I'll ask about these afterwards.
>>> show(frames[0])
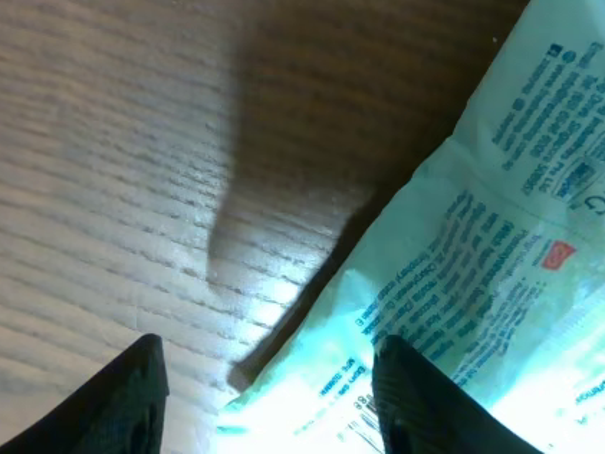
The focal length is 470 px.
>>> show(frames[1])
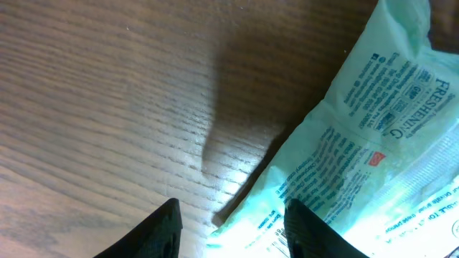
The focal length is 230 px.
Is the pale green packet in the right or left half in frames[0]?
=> Right.
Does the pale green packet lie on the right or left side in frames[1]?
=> Right.
